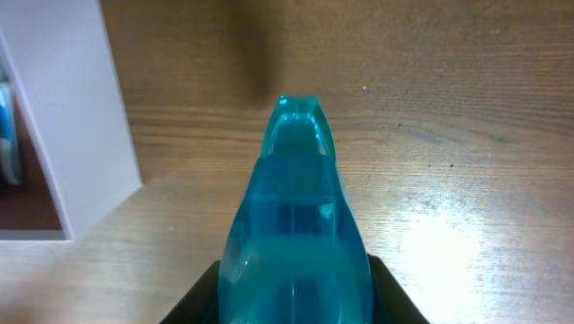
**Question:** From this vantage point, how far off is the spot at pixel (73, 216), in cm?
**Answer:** Its depth is about 20.3 centimeters.

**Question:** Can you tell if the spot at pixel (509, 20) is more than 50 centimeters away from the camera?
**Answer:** No

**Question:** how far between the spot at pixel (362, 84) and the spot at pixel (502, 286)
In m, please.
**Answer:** Around 0.237 meters.

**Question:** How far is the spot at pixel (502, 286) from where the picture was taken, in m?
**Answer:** Somewhere near 0.294 meters.

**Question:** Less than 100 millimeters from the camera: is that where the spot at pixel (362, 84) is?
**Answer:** No

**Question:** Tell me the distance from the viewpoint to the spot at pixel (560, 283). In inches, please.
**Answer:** The spot at pixel (560, 283) sits about 11.3 inches away.

